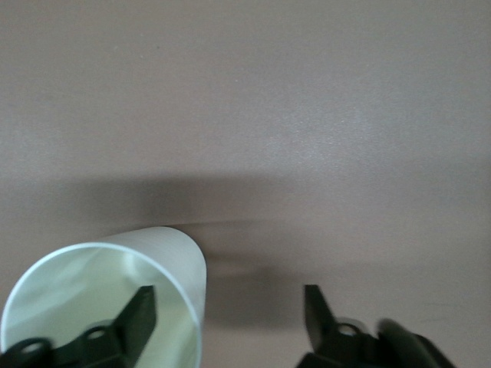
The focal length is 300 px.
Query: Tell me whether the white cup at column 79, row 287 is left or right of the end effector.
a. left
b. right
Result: a. left
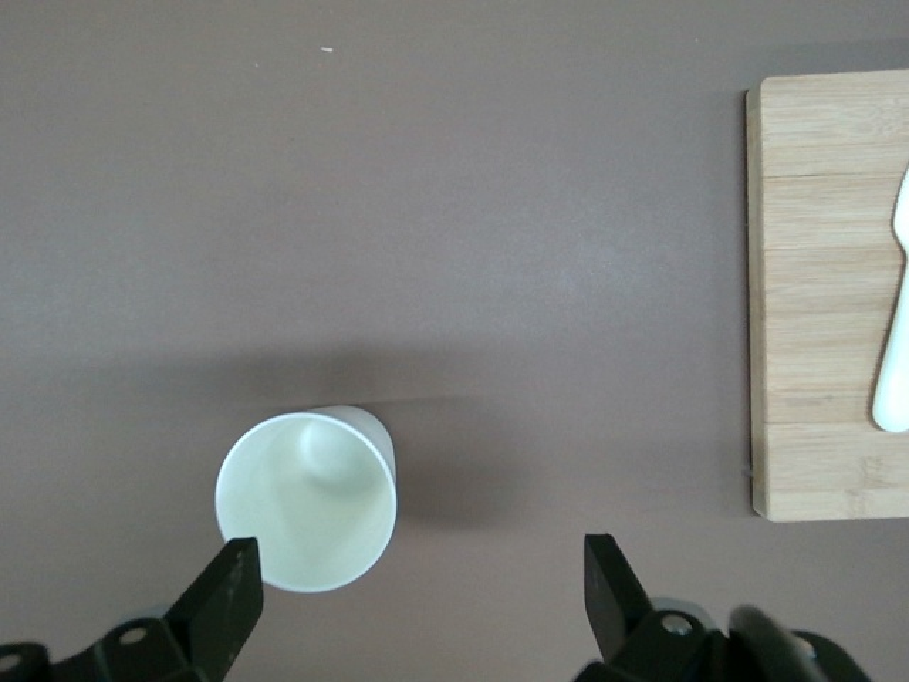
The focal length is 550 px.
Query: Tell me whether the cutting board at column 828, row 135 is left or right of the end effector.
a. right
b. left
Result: a. right
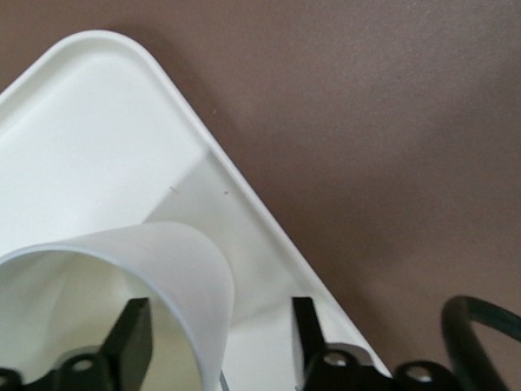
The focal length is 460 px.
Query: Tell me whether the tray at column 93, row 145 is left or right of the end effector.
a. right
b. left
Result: b. left
